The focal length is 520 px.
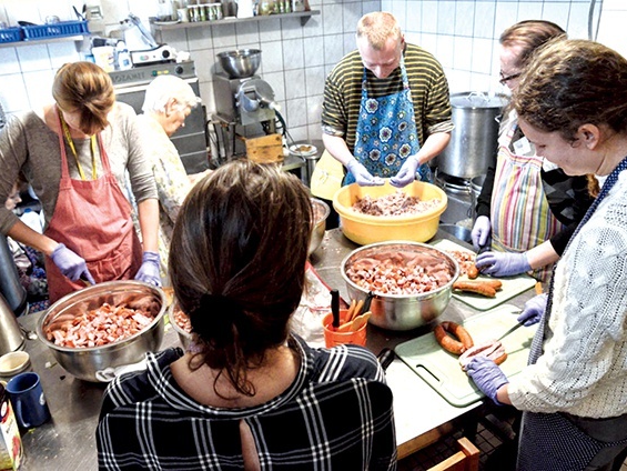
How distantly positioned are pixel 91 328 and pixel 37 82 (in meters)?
3.19

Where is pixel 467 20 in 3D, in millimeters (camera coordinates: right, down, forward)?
(1219, -1697, 4146)

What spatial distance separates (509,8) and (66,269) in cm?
345

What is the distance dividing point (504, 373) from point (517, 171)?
97 centimetres

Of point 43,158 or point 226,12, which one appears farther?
point 226,12

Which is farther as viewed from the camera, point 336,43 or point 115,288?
point 336,43

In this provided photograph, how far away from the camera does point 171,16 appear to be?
422 centimetres

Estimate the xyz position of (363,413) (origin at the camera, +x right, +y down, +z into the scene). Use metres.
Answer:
(0.10, 0.34, 1.00)

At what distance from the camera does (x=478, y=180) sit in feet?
12.3

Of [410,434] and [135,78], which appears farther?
[135,78]

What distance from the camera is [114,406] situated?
0.98 meters

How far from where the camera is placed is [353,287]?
174 cm

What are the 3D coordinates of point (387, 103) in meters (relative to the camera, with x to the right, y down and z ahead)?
(0.41, -0.72, 2.86)

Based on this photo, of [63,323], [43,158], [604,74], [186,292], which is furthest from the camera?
[43,158]

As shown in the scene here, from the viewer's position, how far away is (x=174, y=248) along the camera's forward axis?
0.90 metres

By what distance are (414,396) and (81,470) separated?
91 cm

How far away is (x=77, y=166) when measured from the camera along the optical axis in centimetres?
208

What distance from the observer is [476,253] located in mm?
2227

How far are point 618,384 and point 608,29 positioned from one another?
257 centimetres

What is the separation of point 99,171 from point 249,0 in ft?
9.20

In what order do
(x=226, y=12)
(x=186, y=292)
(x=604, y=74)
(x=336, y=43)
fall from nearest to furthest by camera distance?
1. (x=186, y=292)
2. (x=604, y=74)
3. (x=226, y=12)
4. (x=336, y=43)

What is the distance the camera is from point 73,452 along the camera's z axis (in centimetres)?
136

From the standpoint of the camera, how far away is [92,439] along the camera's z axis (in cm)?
139
